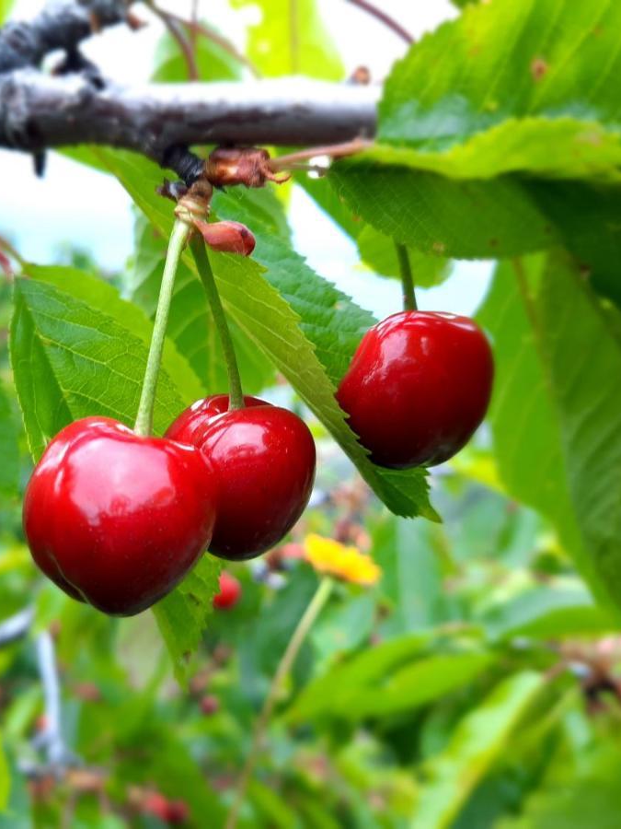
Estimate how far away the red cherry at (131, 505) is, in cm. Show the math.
Endpoints: (118, 421), (118, 617)
Physical span ≈ 2.4 cm
Span in the image = 617 - 421 = 196 px
Focal length ≈ 890 px
Distance from the camera = focal length × physical span / span in the image = 890 × 2.4 / 196 = 10.9 cm
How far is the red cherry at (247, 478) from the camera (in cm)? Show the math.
Endpoints: (245, 396), (244, 560)
Physical span ≈ 2.2 cm
Span in the image = √((245 - 244)² + (560 - 396)²) = 164 px
Distance from the camera = focal length × physical span / span in the image = 890 × 2.2 / 164 = 11.9 cm
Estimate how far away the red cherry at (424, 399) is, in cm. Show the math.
Endpoints: (413, 310), (413, 468)
Physical span ≈ 2.3 cm
Span in the image = 468 - 310 = 158 px
Distance from the camera = focal length × physical span / span in the image = 890 × 2.3 / 158 = 13.0 cm
